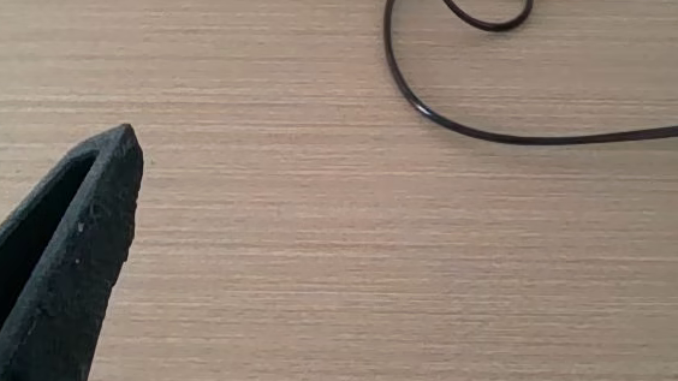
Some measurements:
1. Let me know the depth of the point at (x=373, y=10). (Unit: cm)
I'd say 37.9 cm.
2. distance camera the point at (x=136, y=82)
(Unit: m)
Maybe 0.358 m.
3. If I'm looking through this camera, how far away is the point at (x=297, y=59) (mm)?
Maybe 362 mm.
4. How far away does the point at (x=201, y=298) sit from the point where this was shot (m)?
0.299 m, roughly.
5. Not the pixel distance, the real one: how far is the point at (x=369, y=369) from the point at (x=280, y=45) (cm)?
16.3 cm
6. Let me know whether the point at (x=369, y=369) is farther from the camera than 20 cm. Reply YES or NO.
YES
